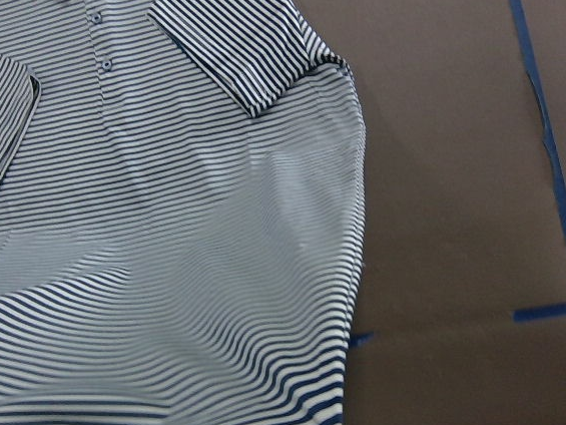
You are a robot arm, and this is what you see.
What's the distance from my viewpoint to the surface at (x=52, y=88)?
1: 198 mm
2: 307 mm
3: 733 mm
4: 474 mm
4: 474 mm
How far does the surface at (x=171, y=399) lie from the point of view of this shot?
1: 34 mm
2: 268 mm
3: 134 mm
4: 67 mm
2: 268 mm
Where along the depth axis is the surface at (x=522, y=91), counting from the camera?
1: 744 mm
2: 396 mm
2: 396 mm
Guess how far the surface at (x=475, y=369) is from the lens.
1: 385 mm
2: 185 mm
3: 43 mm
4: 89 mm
1: 385 mm
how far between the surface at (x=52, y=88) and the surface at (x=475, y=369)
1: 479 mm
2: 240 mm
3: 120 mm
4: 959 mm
1: 479 mm
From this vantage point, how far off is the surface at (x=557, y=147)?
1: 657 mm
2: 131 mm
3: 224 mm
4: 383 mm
4: 383 mm
